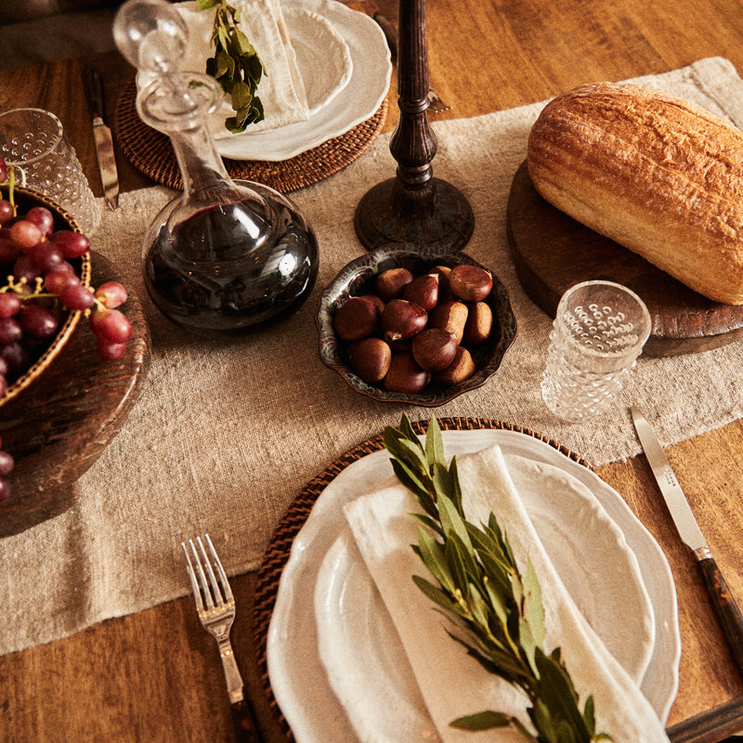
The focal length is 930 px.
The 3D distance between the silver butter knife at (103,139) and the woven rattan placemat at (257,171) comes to 17.5 cm.
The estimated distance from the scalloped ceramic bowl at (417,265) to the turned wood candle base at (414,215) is 8.3 cm.
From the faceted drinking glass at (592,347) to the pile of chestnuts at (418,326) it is 15.2 cm.
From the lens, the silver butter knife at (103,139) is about 97.9 cm away.
